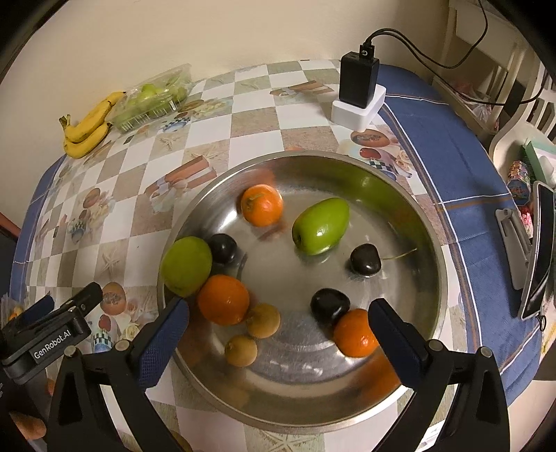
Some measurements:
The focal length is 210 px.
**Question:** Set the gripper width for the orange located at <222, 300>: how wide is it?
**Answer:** About 3.8cm

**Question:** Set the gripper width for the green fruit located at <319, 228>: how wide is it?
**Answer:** About 3.6cm

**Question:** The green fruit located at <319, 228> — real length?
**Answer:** About 5.0cm

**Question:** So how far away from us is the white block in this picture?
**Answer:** About 22.4cm

